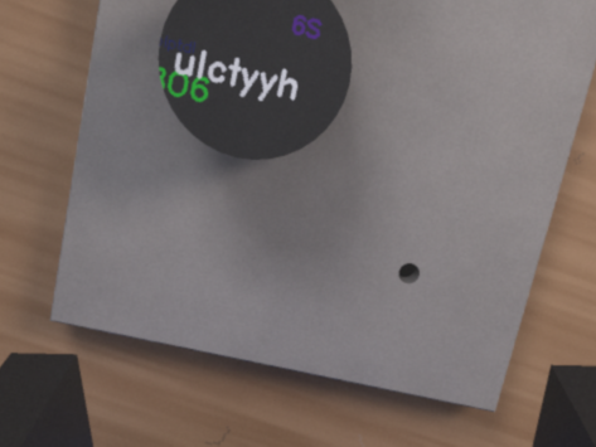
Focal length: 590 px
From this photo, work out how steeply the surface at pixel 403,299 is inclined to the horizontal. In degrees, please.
0
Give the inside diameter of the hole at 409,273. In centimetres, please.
0.5
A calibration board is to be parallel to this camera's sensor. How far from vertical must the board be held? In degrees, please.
80
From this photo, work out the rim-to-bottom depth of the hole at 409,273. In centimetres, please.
0.6
